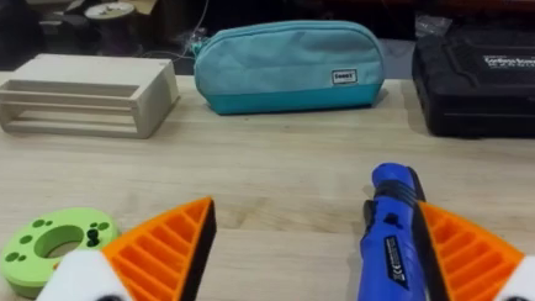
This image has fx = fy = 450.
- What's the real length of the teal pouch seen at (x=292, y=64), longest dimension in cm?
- 23.4cm.
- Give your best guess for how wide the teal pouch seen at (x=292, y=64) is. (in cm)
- 10.5cm.
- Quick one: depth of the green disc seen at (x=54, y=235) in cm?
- 38.5cm.
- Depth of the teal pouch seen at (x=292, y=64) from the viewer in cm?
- 55.1cm.
